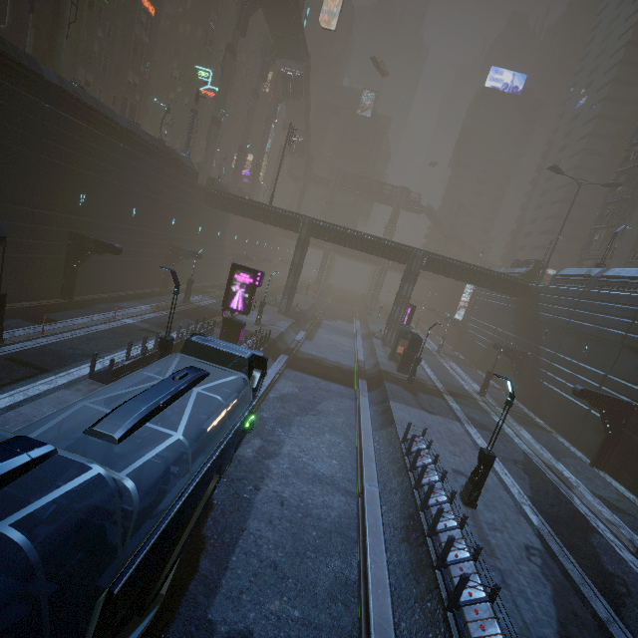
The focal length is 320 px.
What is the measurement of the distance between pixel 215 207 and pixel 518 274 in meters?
38.4

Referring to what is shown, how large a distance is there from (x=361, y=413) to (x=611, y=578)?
12.1m

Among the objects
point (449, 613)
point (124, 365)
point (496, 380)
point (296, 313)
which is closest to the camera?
point (449, 613)

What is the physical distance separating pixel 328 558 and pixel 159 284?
32.4m

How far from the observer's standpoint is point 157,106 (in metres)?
45.8

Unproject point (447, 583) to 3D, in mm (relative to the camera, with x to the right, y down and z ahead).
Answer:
(3718, 7681, 9258)

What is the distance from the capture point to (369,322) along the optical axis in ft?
178

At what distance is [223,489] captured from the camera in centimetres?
1186

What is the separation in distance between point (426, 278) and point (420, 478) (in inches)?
2484

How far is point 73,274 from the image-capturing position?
22.7m

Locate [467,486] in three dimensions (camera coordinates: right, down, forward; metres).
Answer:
(6.27, 7.12, 13.52)

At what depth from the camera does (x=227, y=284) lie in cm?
2192

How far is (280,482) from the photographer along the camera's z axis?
514 inches

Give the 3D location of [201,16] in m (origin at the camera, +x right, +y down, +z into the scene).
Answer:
(-16.10, -41.58, 43.84)

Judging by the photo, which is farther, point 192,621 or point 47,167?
point 47,167

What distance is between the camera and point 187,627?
7.57m

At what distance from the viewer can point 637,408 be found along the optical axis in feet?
66.0

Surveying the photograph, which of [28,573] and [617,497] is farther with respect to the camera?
[617,497]

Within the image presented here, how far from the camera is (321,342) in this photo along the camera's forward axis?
1446 inches

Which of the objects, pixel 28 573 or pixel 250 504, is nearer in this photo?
pixel 28 573

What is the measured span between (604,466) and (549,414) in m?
6.90

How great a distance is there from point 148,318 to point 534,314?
121 ft

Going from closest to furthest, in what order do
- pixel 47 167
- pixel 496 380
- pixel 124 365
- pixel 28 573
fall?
1. pixel 28 573
2. pixel 124 365
3. pixel 47 167
4. pixel 496 380
